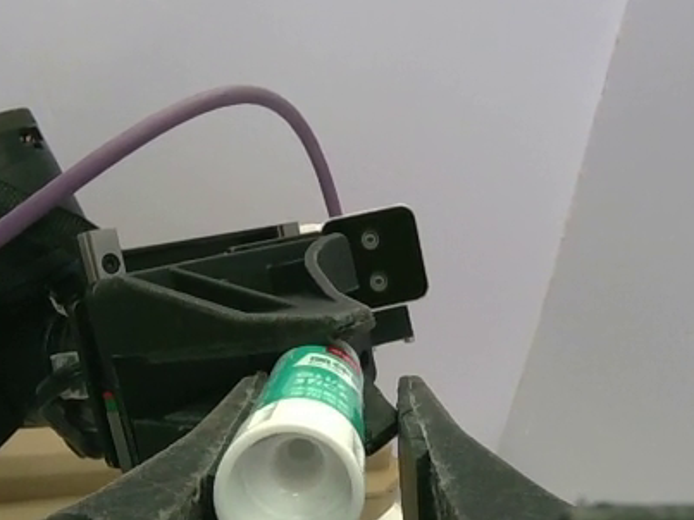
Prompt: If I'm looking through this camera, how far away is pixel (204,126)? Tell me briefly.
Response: Maybe 64.9 centimetres.

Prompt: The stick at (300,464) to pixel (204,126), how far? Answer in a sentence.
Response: The distance is about 59.3 centimetres.

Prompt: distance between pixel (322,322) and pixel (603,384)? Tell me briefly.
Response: Close to 65.9 centimetres.

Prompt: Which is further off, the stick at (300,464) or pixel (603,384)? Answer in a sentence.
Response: My answer is pixel (603,384).

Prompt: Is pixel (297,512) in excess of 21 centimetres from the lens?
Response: No

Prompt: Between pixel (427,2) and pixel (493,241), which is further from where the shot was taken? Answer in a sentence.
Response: The more distant is pixel (493,241).

